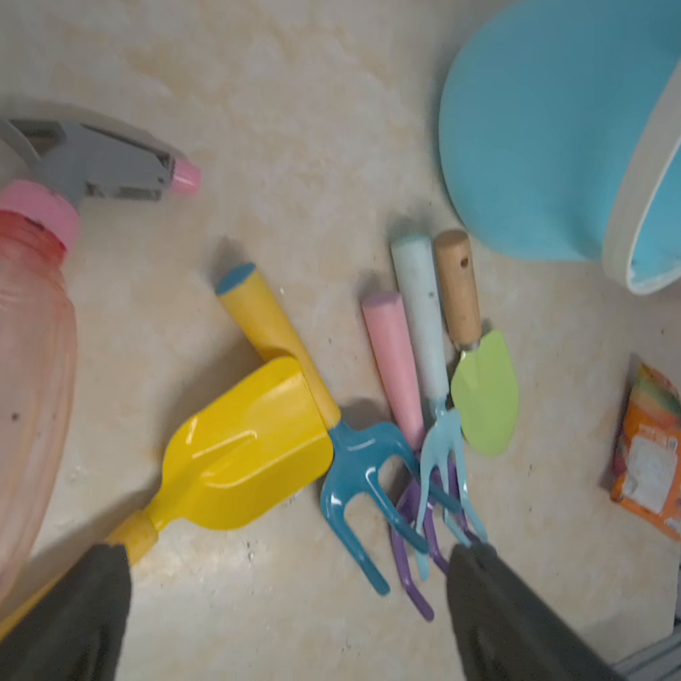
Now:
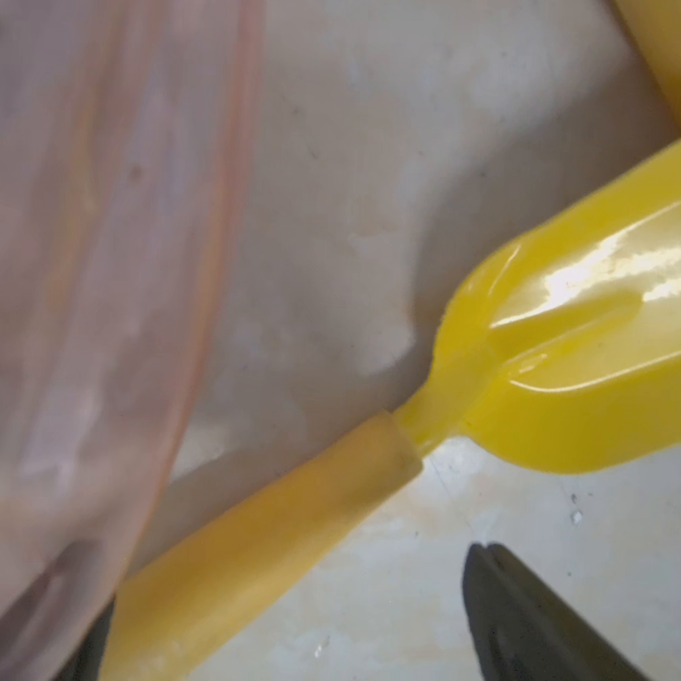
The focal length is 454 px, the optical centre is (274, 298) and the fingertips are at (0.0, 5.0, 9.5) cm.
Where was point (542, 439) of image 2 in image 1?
[220, 512]
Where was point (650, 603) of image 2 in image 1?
[299, 602]
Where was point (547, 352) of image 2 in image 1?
[219, 466]
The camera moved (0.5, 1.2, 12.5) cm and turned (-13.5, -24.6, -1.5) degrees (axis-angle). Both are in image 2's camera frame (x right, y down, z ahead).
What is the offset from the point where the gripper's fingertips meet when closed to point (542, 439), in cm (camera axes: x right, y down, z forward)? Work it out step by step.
Match in image 1: (220, 512)
Lens distortion: small
Corrected for the turn = (220, 512) rotated by (13.5, 24.6, 1.5) degrees = (413, 398)
Disparity in x = 413 - 542 = -129 px
Pixels from centre = 413 - 274 = 139 px
Depth = (focal length × move right - pixels from centre × move ahead) / disparity = (454 × 0.5 - 139 × 12.5) / (-129) = (227 - 1737.5) / (-129) = -1510.5 / (-129) = 11.7 cm
Right of the camera ≈ 6.9 cm
Down from the camera ≈ 3.4 cm
Offset = (right, down, depth) - fingertips = (6.9, 3.4, 11.7) - (0.0, 5.0, 9.5) = (6.9, -1.6, 2.2) cm
Between the fingers? no
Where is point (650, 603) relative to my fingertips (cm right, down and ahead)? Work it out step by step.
Match in image 1: (299, 602)
Lens distortion: small
Corrected for the turn = (299, 602) rotated by (13.5, 24.6, 1.5) degrees = (489, 492)
Disparity in x = 489 - 650 = -161 px
Pixels from centre = 489 - 274 = 215 px
Depth = (focal length × move right - pixels from centre × move ahead) / disparity = (454 × 0.5 - 215 × 12.5) / (-161) = (227 - 2687.5) / (-161) = -2460.5 / (-161) = 15.3 cm
Right of the camera ≈ 12.7 cm
Down from the camera ≈ 9.6 cm
Offset = (right, down, depth) - fingertips = (12.7, 9.6, 15.3) - (0.0, 5.0, 9.5) = (12.7, 4.6, 5.8) cm
Between the fingers? no
